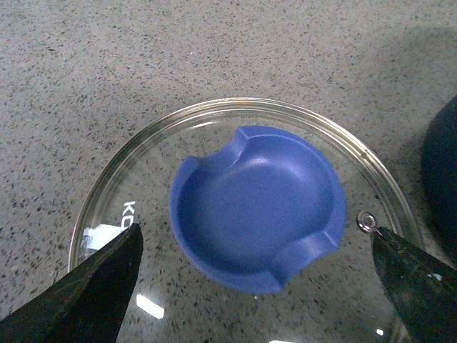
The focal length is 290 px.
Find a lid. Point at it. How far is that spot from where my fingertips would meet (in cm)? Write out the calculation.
Where the fingertips would meet: at (252, 235), depth ≈ 10.2 cm
Lid: at (333, 301), depth ≈ 13.0 cm
Ahead = object depth - fingertip depth = 13.0 - 10.2 = 2.8 cm
Right of the fingertips ≈ 4.0 cm
Down from the fingertips ≈ 3.7 cm
Distance = √(ahead² + right² + down²) = √(2.8² + 4.0² + 3.7²) = 6.1 cm
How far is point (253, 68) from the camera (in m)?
0.20
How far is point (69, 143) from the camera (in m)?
0.17
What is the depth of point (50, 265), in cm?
13.5
